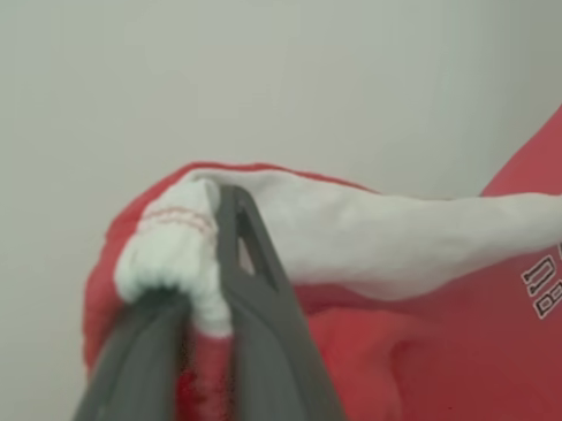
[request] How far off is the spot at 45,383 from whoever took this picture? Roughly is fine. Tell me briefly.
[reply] It's roughly 30 cm from the lens.
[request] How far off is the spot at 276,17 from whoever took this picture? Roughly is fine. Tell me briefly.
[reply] It's roughly 40 cm from the lens.
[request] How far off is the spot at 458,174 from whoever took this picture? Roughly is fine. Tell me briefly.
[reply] It's roughly 54 cm from the lens.
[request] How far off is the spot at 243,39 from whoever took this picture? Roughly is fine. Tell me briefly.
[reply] It's roughly 38 cm from the lens.
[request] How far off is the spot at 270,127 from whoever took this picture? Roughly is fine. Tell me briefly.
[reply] It's roughly 39 cm from the lens.
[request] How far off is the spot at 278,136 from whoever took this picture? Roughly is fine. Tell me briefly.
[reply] It's roughly 40 cm from the lens.
